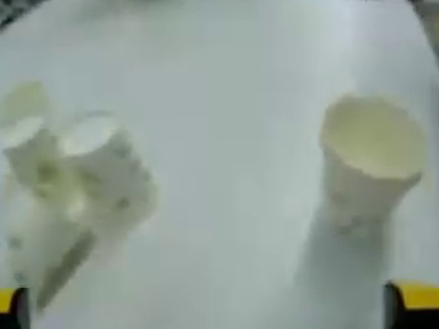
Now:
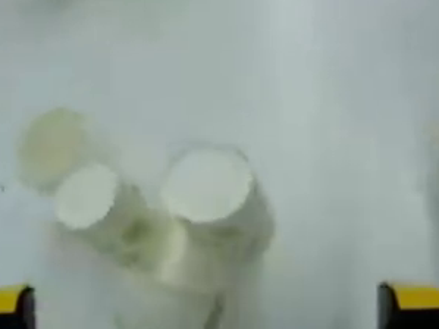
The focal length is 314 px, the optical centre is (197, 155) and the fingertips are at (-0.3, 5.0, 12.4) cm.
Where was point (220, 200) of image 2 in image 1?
[88, 145]
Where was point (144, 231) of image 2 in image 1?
[54, 174]
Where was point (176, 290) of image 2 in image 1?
[61, 220]
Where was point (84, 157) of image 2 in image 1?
[34, 110]
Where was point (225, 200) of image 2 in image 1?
[90, 146]
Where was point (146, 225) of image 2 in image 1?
[55, 170]
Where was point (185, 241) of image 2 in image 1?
[84, 195]
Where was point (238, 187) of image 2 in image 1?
[102, 139]
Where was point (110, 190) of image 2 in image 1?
[34, 128]
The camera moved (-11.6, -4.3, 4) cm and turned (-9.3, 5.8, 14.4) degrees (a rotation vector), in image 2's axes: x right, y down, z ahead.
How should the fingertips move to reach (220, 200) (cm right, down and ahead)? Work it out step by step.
Match in image 1: (88, 145)
Lens distortion: small
Without the rotation = (88, 145) rotated by (9.3, -5.8, -14.4) degrees = (44, 126)
Shift in x = 44 - 220 = -176 px
Pixels from centre = 44 - 197 = -153 px
Depth = (focal length × move right - pixels from centre × move ahead) / shift = (314 × (-11.6) - (-153) × 4) / (-176) = (-3642.4 - (-612)) / (-176) = -3030.4 / (-176) = 17.2 cm
Right of the camera = (x - centre x) × depth / focal length = (220 - 197) × 17.2 / 314 = 1.3 cm
Down from the camera = (y - centre y) × depth / focal length = (200 - 155) × 17.2 / 314 = 2.5 cm
From the fingertips = (right, down, depth) - fingertips = (1.3, 2.5, 17.2) - (-0.3, 5.0, 12.4) = (1.6, -2.5, 4.8) cm
If I closed now, would that point be between the fingertips? no
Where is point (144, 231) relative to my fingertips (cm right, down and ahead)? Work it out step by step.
Match in image 1: (54, 174)
Lens distortion: too large to triangulate
Depth by eye ≈ 21.5 cm
Right of the camera ≈ -3.8 cm
Down from the camera ≈ 5.3 cm
From the fingertips = (right, down, depth) - fingertips = (-3.8, 5.3, 21.5) - (-0.3, 5.0, 12.4) = (-3.5, 0.3, 9.1) cm
If I closed now, would that point be between the fingertips? no
